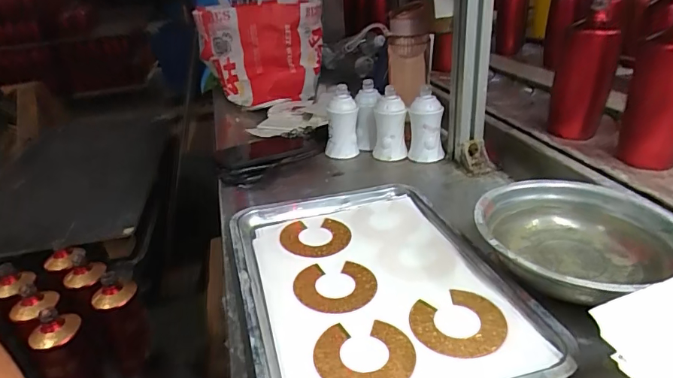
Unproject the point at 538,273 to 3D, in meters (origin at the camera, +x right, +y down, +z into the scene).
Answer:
(0.184, 0.077, 0.416)

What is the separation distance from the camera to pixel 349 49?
131.5 cm

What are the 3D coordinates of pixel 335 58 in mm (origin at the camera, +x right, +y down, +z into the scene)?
(-2, -397, 1390)

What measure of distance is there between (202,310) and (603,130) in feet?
4.34

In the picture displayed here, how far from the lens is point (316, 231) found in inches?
22.29

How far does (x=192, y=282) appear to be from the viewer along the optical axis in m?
1.56

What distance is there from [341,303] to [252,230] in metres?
0.18

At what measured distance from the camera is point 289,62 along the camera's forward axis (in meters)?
1.08

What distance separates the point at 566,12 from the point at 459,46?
2.168 ft

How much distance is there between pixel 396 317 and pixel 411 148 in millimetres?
397

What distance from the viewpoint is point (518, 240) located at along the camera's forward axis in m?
0.51

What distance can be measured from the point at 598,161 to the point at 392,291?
0.42 meters

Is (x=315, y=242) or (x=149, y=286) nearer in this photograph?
(x=315, y=242)

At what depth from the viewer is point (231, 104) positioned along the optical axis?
3.720ft

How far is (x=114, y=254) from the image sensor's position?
154.7 centimetres

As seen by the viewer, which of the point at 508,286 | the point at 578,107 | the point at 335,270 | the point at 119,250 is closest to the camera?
the point at 508,286

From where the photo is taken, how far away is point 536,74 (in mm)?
1284

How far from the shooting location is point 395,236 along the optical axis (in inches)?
21.36

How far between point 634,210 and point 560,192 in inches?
3.04

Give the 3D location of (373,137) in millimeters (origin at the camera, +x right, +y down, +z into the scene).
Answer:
(65, -91, 798)

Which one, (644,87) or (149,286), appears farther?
(149,286)

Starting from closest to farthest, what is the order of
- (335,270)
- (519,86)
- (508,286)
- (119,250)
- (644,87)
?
(508,286) < (335,270) < (644,87) < (519,86) < (119,250)
